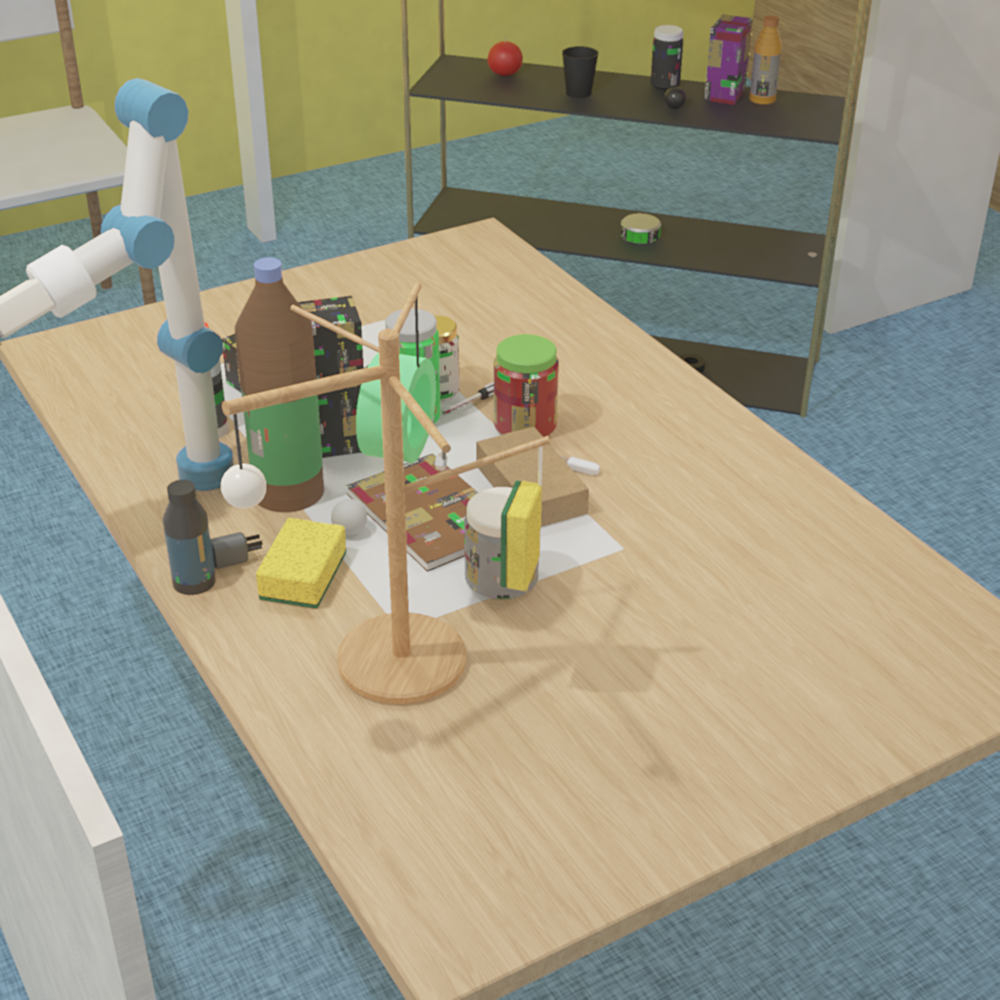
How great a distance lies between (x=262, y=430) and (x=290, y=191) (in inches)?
101.23

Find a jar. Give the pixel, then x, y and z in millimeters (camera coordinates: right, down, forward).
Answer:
[525,384], at (32, -145, 1928)

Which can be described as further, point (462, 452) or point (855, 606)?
point (462, 452)

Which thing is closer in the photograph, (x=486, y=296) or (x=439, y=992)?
(x=439, y=992)

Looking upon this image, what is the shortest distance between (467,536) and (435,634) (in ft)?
0.384

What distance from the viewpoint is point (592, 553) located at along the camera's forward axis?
1796mm

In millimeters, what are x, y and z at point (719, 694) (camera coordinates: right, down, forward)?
(229, 203, 1604)

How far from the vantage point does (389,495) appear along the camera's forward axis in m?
1.504

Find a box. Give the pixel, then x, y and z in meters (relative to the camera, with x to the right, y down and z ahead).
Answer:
[556,475], at (0.068, -0.030, 1.857)

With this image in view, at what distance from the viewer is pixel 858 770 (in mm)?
1517

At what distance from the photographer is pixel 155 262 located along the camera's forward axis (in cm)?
162.5

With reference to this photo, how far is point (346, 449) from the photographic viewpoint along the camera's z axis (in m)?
1.953

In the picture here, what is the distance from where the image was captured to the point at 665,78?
3.150 meters

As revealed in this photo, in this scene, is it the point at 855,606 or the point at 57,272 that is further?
the point at 855,606

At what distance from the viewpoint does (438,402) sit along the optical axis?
2000 millimetres

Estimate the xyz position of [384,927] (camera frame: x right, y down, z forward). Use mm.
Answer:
(-102, 377, 1360)

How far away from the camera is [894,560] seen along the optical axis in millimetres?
1789

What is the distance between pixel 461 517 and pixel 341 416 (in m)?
0.218

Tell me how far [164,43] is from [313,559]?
2626 mm
